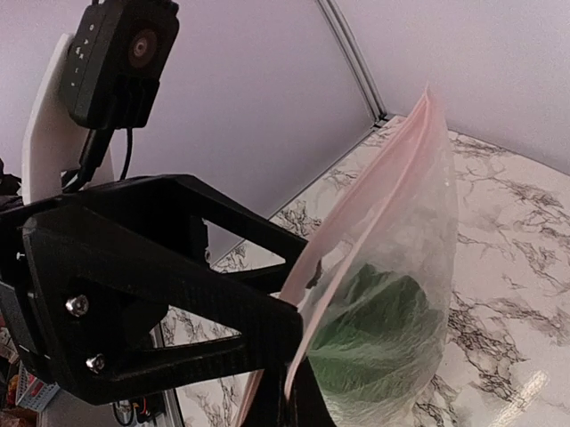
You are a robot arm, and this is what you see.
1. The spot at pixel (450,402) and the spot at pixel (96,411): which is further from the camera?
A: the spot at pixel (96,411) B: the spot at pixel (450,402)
A: the spot at pixel (96,411)
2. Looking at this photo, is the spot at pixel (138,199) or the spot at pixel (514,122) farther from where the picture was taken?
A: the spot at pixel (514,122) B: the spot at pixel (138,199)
A: the spot at pixel (514,122)
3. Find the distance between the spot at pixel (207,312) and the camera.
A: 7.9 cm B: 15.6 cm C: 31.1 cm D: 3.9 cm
A: 7.9 cm
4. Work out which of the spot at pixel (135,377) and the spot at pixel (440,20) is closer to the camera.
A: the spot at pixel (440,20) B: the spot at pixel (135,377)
B: the spot at pixel (135,377)
